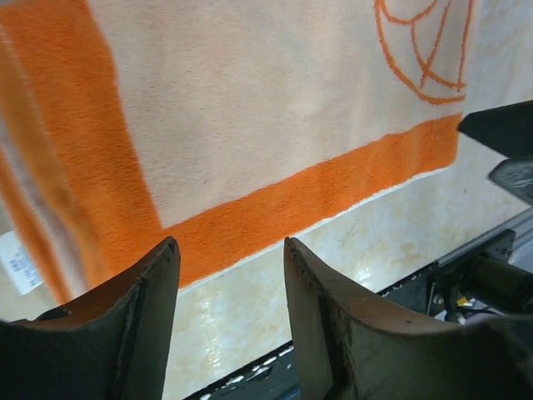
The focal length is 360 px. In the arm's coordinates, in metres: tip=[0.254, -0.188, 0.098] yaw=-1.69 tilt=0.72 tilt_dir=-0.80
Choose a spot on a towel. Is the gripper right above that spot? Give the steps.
Towel: at (203, 121)
Where the gripper would land: (165, 193)
Offset right in the picture ≈ 0.025 m
Offset up in the picture ≈ 0.041 m
Picture right, in the arm's axes = (cos(yaw), sin(yaw)) = (cos(-1.69), sin(-1.69)) = (-0.119, -0.993)
Picture up, in the arm's axes = (-sin(yaw), cos(yaw)) = (0.993, -0.119)
Move = offset right · picture right + offset up · picture up = 0.025 · (-0.119, -0.993) + 0.041 · (0.993, -0.119) = (0.038, -0.030) m
New position = tip + move = (0.254, -0.188) + (0.038, -0.030) = (0.292, -0.218) m
Length of the move = √(0.038² + (-0.030)²) = 0.048 m
Lined up (within 0.02 m)? 0.048 ≥ 0.02, so no
